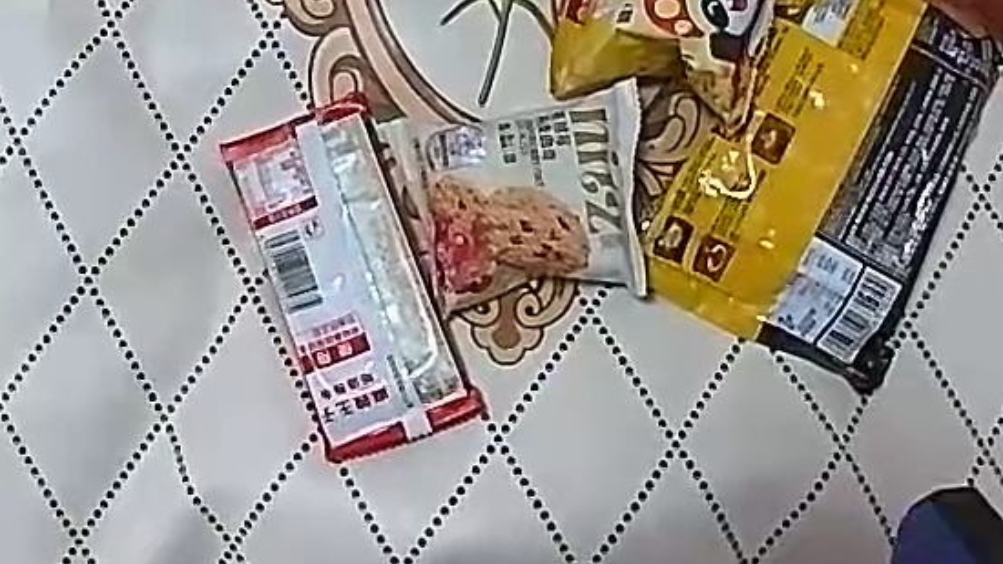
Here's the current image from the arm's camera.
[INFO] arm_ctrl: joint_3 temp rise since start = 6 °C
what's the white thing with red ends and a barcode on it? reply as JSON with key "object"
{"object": "snack packet"}
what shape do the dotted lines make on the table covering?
Diamonds
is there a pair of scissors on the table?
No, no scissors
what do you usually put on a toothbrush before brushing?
Toothpaste
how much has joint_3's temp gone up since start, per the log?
6 °C
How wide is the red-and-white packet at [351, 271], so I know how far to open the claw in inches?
2.0 inches.
